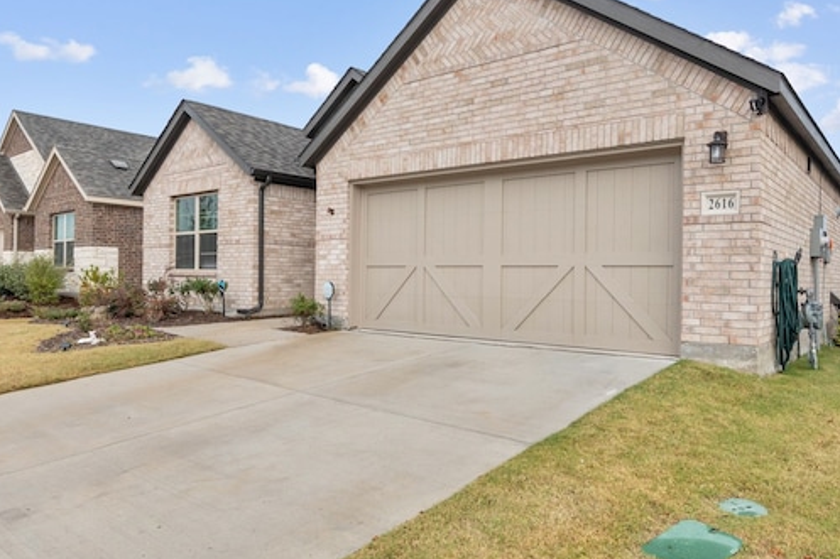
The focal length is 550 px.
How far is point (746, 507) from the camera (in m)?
3.418
